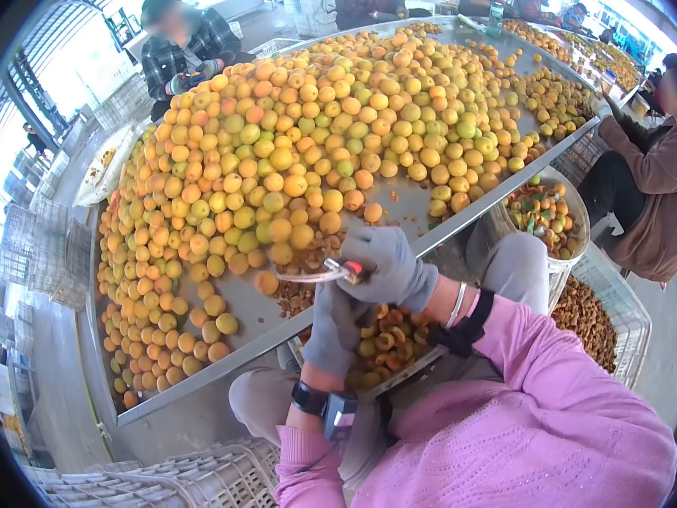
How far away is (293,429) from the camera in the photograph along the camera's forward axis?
0.284 meters

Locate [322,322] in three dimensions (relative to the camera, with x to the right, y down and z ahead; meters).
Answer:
(-0.020, 0.081, 0.304)

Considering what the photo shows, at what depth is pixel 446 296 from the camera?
295mm

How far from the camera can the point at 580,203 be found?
19.51 inches

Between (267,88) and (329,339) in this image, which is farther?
(267,88)

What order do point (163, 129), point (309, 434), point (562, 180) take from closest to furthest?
point (309, 434), point (163, 129), point (562, 180)

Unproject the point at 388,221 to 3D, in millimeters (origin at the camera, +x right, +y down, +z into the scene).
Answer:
(97, -63, 496)

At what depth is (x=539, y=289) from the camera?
358 mm

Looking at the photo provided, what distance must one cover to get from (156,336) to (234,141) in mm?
471

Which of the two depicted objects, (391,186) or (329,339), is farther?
(391,186)

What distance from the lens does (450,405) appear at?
13.08 inches

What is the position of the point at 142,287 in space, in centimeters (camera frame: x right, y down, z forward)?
(-44.4, 7.4, 46.0)

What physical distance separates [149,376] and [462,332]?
60.6cm

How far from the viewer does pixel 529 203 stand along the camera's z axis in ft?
1.785

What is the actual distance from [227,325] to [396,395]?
1.257ft

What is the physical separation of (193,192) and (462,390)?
2.093 feet

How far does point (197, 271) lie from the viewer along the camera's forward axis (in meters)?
0.486

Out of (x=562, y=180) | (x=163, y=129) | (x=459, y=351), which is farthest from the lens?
(x=562, y=180)

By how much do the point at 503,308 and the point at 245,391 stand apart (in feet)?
1.260

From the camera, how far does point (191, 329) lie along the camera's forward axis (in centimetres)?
49.7

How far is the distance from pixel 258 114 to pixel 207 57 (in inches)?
31.43

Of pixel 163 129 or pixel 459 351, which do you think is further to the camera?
pixel 163 129

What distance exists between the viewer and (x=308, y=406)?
0.933ft
